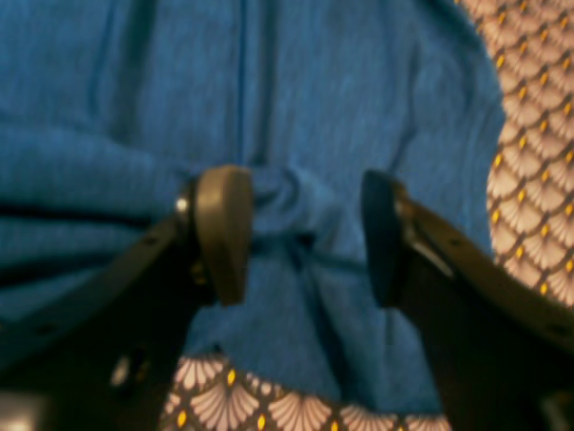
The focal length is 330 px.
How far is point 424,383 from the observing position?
0.177 meters

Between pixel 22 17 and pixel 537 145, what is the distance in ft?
1.038

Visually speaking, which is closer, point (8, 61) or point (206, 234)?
point (206, 234)

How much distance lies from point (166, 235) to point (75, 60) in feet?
0.465

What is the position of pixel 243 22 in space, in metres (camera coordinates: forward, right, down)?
(0.195, -0.025, -0.114)

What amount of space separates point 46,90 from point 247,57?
0.338 feet

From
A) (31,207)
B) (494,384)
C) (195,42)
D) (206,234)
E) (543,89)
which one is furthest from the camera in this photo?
(543,89)

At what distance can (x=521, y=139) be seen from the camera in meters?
0.216

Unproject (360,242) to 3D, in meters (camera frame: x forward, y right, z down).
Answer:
(0.181, 0.041, 0.015)

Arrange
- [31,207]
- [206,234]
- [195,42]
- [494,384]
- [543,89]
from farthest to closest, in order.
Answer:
[543,89] → [195,42] → [31,207] → [206,234] → [494,384]

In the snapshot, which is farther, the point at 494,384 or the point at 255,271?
the point at 255,271

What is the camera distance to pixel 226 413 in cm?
16.0

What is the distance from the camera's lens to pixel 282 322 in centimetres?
16.8

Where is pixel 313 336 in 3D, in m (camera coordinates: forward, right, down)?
(0.170, 0.014, 0.063)

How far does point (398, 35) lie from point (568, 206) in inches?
6.47

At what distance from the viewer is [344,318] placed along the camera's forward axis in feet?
0.565

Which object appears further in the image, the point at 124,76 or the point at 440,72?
the point at 440,72

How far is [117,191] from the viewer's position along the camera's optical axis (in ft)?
0.532

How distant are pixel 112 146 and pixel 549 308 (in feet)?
0.589

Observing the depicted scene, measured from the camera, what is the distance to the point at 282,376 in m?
0.164

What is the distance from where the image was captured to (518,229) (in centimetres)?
20.4

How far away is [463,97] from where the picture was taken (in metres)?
0.212

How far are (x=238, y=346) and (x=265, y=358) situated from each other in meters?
0.015
